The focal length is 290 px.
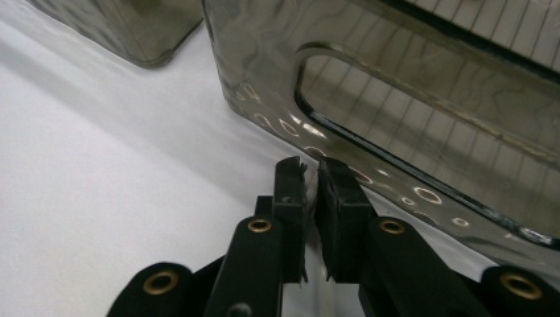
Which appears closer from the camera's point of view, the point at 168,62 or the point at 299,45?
the point at 299,45

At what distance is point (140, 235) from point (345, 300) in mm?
77

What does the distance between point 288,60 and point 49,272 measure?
4.23 inches

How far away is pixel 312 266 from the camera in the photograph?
3.78 inches

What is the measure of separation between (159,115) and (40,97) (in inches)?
2.03

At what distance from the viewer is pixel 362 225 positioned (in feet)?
0.229

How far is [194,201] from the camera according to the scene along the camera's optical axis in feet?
0.357

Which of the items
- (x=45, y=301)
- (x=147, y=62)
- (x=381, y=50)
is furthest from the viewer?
(x=147, y=62)

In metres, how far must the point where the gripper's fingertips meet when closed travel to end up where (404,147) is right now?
0.045

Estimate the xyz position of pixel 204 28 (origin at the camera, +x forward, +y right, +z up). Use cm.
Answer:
(13.5, -3.6, 6.2)

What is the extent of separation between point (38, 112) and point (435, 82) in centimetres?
14.4

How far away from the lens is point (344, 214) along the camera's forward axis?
0.069 metres

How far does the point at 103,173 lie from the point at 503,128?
12.5cm

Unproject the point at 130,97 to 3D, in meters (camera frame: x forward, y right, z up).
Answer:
(0.122, -0.064, 0.026)

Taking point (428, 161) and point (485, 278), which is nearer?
point (485, 278)

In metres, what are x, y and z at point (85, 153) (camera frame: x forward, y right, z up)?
(0.113, -0.077, 0.002)

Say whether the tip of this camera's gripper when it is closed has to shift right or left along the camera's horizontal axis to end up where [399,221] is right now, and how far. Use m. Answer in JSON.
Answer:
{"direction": "right", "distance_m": 0.019}

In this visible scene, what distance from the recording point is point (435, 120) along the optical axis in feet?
0.408

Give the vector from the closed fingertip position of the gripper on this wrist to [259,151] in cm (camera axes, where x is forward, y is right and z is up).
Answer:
(0.4, -1.7, 0.9)

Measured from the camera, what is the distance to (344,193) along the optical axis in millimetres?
73

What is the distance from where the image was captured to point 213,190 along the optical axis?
110 millimetres

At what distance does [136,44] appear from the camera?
0.113m

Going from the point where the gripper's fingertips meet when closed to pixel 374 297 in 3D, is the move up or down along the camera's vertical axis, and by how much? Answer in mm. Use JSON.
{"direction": "down", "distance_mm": 25}

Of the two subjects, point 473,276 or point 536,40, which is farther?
point 536,40

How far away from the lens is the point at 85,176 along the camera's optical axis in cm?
11.0

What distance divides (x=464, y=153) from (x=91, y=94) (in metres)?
0.160

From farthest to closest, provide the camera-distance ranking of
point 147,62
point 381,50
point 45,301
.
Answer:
point 147,62
point 45,301
point 381,50
